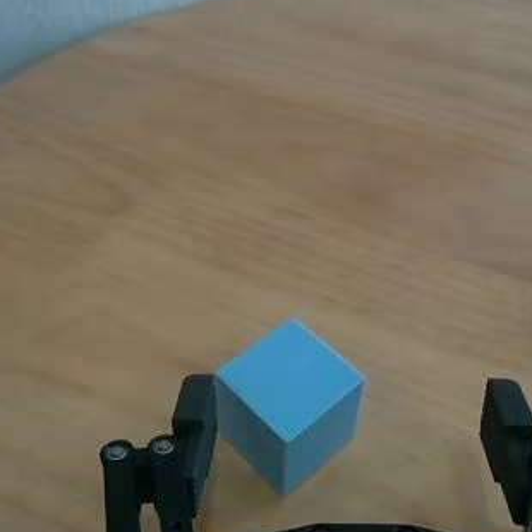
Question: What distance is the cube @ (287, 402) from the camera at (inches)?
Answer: Its depth is about 7.1 inches.

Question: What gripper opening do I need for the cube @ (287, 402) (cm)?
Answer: My estimate is 4.2 centimetres.

